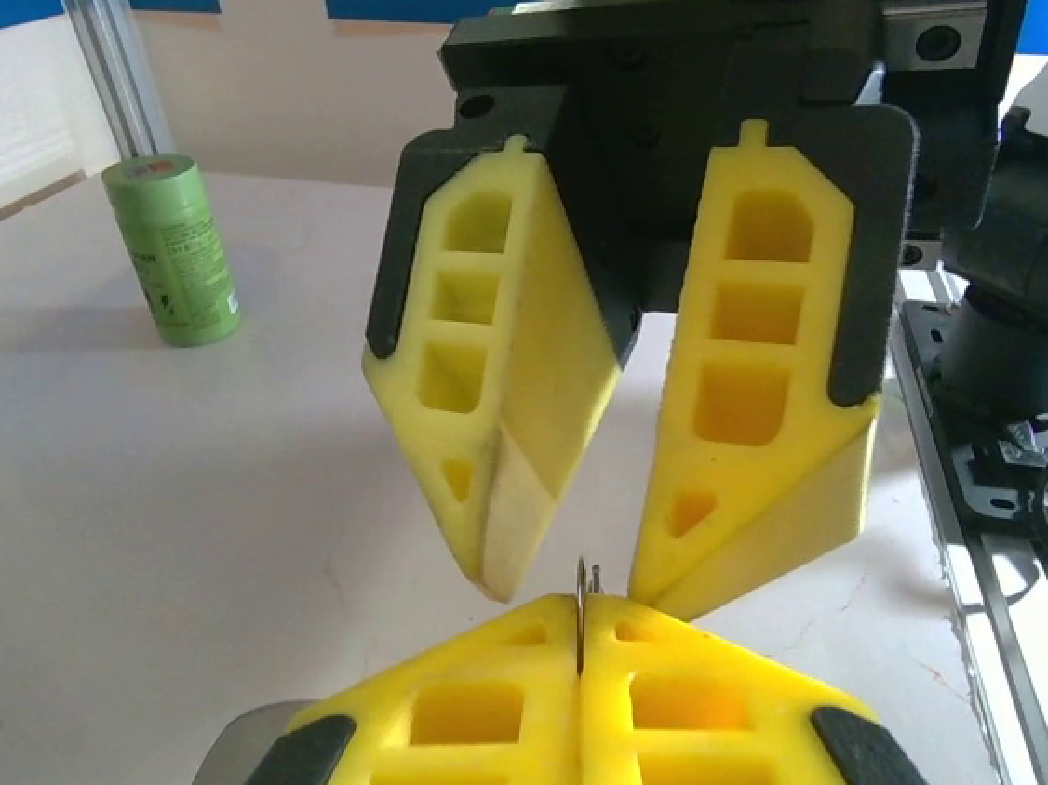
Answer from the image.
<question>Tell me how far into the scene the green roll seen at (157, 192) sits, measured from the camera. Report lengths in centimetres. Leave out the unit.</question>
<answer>39.8</answer>
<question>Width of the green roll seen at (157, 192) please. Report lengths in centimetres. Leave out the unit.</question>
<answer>4.8</answer>
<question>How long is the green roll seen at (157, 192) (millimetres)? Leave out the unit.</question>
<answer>113</answer>
